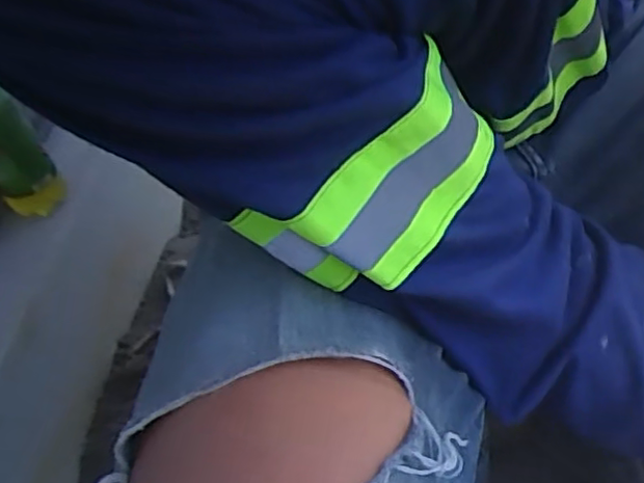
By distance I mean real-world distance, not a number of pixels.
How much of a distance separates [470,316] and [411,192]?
6.1 cm

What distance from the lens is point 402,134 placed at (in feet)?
0.785

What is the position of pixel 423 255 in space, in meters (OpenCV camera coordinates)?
(0.040, 0.005, 0.256)

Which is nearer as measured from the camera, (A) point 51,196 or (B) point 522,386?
(B) point 522,386

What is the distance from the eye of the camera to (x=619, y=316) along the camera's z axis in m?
0.303

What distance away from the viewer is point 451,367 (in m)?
0.291

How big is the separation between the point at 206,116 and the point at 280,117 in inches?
0.91

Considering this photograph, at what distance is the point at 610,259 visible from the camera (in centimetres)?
32.1

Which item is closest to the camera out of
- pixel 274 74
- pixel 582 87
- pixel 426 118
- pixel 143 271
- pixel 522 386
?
pixel 274 74

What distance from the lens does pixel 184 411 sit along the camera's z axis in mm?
238

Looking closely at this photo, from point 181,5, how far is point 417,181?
0.103m

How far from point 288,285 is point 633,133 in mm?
246

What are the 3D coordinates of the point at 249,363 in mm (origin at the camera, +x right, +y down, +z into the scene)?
(-25, 43, 236)

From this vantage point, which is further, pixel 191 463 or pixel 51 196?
pixel 51 196

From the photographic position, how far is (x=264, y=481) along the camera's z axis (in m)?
0.204

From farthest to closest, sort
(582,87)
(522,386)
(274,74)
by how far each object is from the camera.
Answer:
(582,87), (522,386), (274,74)

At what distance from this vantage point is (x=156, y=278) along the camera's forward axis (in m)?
0.888

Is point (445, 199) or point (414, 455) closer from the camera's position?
point (414, 455)

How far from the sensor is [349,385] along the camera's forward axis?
0.758 ft

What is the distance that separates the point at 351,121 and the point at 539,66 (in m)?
0.131

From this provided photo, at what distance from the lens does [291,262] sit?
0.267 m

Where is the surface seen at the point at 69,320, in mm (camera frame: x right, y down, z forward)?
(-251, 80, 707)

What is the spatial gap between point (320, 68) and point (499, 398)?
6.92 inches
